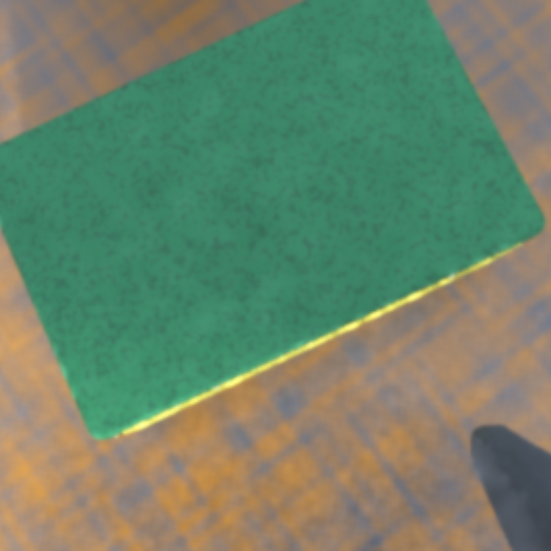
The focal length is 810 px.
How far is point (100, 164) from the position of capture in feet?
0.510

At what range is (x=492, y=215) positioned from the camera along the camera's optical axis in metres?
0.154

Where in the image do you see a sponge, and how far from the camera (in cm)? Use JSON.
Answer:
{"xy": [254, 199], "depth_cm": 15.4}

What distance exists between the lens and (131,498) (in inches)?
7.28

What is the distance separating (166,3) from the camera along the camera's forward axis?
201 millimetres

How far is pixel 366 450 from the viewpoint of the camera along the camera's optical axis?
187 mm

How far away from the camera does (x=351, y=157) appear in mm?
155

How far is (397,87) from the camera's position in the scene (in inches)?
6.19

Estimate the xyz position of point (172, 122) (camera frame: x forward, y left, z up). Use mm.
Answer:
(156, 20, 30)

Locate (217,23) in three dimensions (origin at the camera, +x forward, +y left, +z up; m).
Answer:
(0.200, 0.015, 0.062)

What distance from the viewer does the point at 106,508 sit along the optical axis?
0.606 ft
